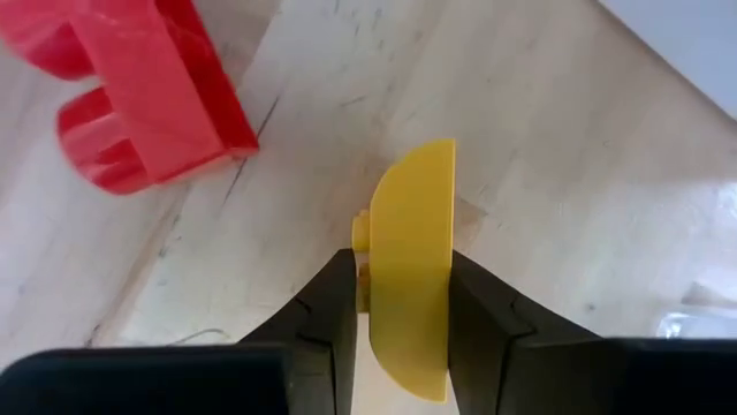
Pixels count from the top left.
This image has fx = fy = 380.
**Question:** Judging by the image, how wide do you think the yellow block near [408, 220] is? Tell me briefly.
**Answer:** It measures about 1.9 cm.

**Question:** What distance separates the yellow block near [408, 220] from the camera? Tell me briefly.
**Answer:** I'd say 8.6 cm.

**Question:** Measure longest side of the yellow block near [408, 220]. Tell me briefly.
**Answer:** Probably 5.3 cm.

**Question:** How far does the red block near [154, 126] sit from the yellow block near [408, 220]? Tell me briefly.
**Answer:** roughly 5.8 cm

